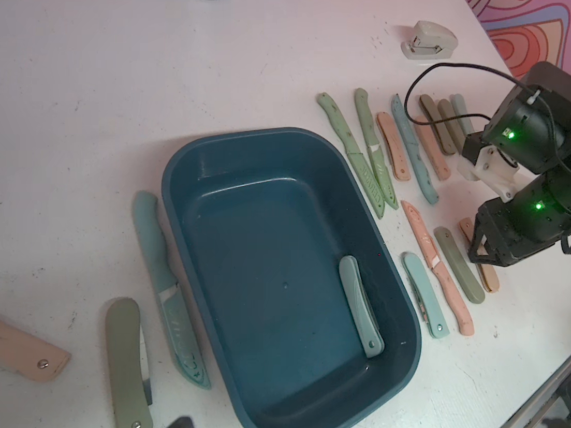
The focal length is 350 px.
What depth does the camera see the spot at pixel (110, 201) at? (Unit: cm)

34.2 centimeters

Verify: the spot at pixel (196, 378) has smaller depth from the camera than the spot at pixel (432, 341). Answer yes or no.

yes

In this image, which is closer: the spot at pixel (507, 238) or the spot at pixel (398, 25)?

the spot at pixel (507, 238)

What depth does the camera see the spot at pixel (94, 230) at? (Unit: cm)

32.9 centimeters

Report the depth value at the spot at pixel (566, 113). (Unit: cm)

22.9 centimeters

